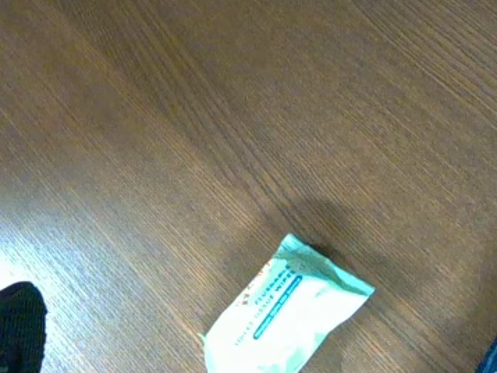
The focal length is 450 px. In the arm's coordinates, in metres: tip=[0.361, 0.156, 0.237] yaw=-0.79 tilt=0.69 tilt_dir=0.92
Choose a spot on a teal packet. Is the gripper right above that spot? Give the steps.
Teal packet: at (301, 297)
Going straight down, the gripper lands at: (329, 269)
Gap right in the picture ≈ -0.018 m
Gap up in the picture ≈ -0.017 m
Picture right, in the arm's axes = (cos(yaw), sin(yaw)) = (cos(-0.79), sin(-0.79)) = (0.704, -0.710)
Picture up, in the arm's axes = (-sin(yaw), cos(yaw)) = (0.710, 0.704)
Move = gap right · picture right + gap up · picture up = -0.018 · (0.704, -0.710) + (-0.017) · (0.710, 0.704) = (-0.025, 0.001) m
New position = tip + move = (0.361, 0.156) + (-0.025, 0.001) = (0.336, 0.157) m
Length of the move = √((-0.025)² + 0.001²) = 0.025 m
Lined up (within 0.02 m)? 0.025 ≥ 0.02, so no
